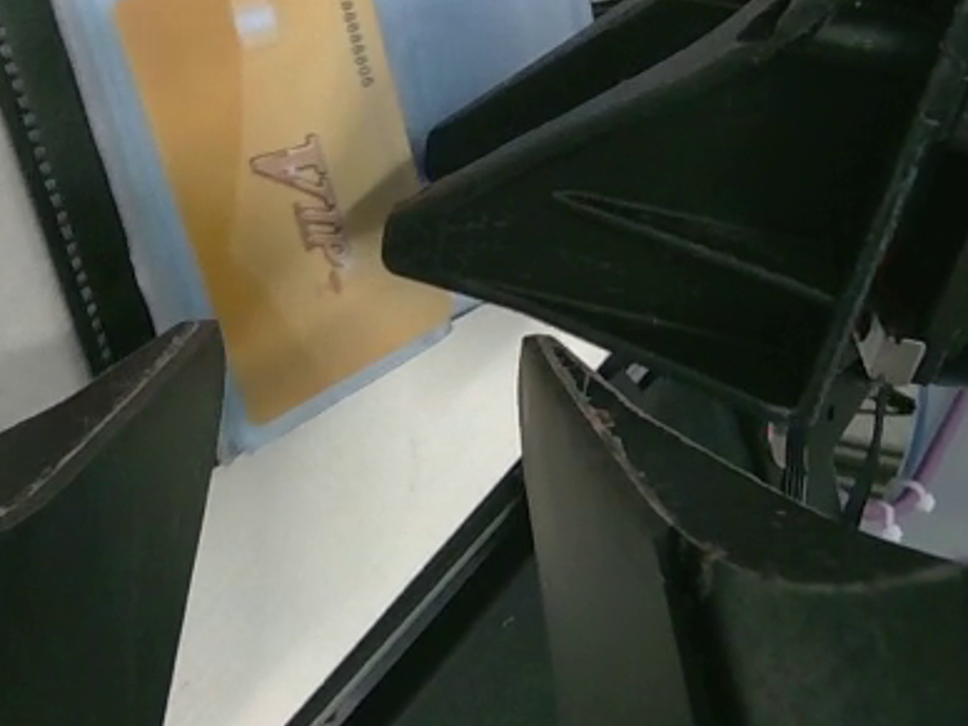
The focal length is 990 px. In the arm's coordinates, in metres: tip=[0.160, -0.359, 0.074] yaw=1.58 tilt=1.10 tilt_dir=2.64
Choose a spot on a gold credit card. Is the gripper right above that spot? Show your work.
Gold credit card: pixel (258, 63)
Spot straight below the gripper: (175, 325)
Offset right in the picture ≈ 0.010 m
Offset up in the picture ≈ 0.050 m
Picture right, in the arm's axes = (cos(yaw), sin(yaw)) = (cos(1.58), sin(1.58)) = (-0.009, 1.000)
Picture up, in the arm's axes = (-sin(yaw), cos(yaw)) = (-1.000, -0.009)
Move = offset right × picture right + offset up × picture up = 0.010 × (-0.009, 1.000) + 0.050 × (-1.000, -0.009) = (-0.050, 0.010) m
Target = tip + move = (0.160, -0.359) + (-0.050, 0.010) = (0.110, -0.349) m
Length of the move = √((-0.050)² + 0.010²) = 0.051 m
Lined up (within 0.02 m)? 0.051 ≥ 0.02, so no
